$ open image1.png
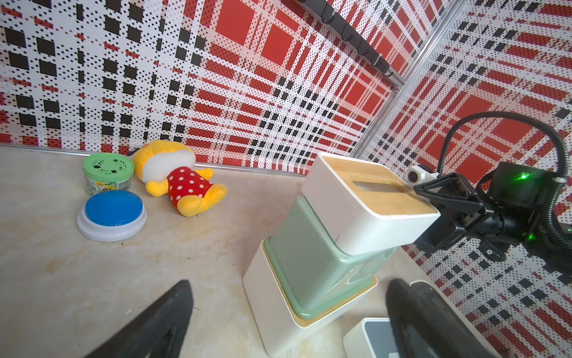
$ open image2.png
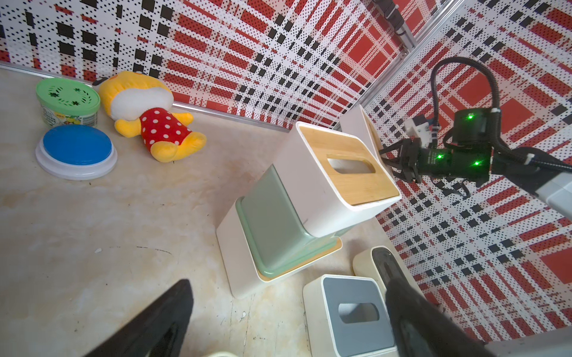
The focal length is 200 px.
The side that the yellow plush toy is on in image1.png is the left.
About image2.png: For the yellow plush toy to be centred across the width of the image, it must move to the right.
